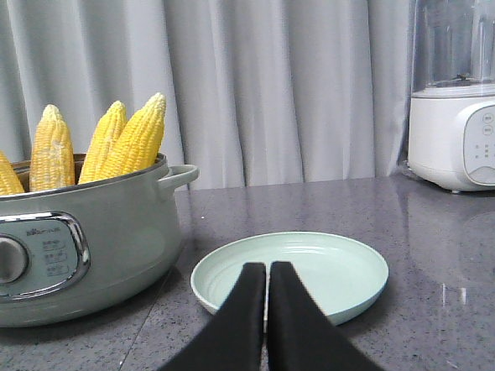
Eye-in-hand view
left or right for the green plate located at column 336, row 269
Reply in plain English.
The green plate located at column 336, row 269 lies to the gripper's right.
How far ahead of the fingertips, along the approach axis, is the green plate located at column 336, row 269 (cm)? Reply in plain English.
The along-axis distance from the fingertips to the green plate located at column 336, row 269 works out to 29.1 centimetres.
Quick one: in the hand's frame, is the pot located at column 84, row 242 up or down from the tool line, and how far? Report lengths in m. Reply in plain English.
The up/down offset of the pot located at column 84, row 242 from the tool axis, in the end effector's frame, is 0.109 metres down.
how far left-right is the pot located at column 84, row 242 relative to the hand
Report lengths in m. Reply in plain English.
The left/right gap between the gripper fingers and the pot located at column 84, row 242 measures 0.163 metres to the left.
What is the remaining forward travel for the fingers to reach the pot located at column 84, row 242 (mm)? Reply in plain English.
The fingertips would draw even with the pot located at column 84, row 242 after a forward move of 232 millimetres.
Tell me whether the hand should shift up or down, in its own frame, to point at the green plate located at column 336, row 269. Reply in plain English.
In the tool frame, the vertical direction toward the green plate located at column 336, row 269 is down.
